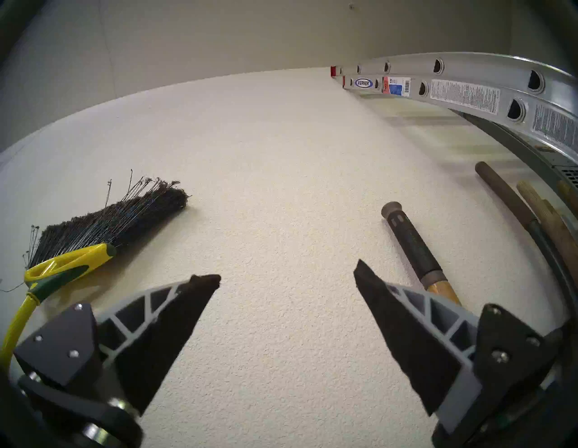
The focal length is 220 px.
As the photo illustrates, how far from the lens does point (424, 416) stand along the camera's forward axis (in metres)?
0.198

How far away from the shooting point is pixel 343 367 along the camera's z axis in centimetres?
25.2

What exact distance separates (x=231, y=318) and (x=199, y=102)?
125.8cm

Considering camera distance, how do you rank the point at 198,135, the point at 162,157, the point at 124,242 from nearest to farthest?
the point at 124,242, the point at 162,157, the point at 198,135

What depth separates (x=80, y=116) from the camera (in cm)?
154.9

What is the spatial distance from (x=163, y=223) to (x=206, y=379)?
33.3cm

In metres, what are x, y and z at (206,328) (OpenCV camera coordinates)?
(-0.112, 0.154, 0.298)

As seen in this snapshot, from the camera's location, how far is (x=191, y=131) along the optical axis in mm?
854

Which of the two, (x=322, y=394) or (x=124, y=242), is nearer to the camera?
(x=322, y=394)

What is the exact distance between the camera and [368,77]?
0.860 m

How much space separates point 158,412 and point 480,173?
801 millimetres

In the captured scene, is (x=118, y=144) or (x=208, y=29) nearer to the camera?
(x=118, y=144)

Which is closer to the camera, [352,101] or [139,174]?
[139,174]

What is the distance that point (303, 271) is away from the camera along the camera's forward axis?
35.7 cm

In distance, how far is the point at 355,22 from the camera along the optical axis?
151.6cm

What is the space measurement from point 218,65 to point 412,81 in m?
1.718

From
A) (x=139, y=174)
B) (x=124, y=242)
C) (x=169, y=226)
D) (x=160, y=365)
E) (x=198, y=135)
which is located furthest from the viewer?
(x=198, y=135)

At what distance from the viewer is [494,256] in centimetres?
33.8

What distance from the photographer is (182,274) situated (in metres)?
0.367

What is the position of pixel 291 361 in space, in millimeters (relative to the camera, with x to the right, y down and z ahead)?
(7, 179, 263)

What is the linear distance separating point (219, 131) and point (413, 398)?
0.913 m

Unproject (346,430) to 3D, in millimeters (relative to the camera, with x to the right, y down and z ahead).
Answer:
(67, 233, 201)

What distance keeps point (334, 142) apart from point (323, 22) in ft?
5.145
